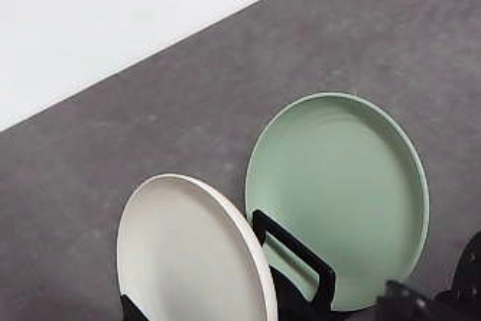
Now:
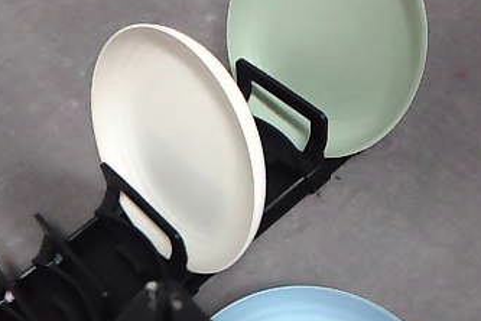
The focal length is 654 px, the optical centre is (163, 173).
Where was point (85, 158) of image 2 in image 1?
[103, 286]
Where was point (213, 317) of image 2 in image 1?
out of view
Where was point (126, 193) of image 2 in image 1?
out of view
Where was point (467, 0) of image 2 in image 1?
[465, 176]
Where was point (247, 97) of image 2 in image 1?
[262, 246]
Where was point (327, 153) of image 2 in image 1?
[333, 307]
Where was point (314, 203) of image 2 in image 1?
out of view
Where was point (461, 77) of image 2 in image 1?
[459, 246]
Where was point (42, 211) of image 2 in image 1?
out of view
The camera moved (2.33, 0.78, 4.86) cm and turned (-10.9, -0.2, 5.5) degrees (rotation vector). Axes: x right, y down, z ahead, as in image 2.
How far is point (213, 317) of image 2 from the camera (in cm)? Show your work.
Same point in image 1: out of view, so can't triangulate
Estimated depth ~ 51.3 cm
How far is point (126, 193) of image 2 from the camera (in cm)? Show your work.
Same point in image 1: out of view, so can't triangulate
Estimated depth ~ 53.7 cm
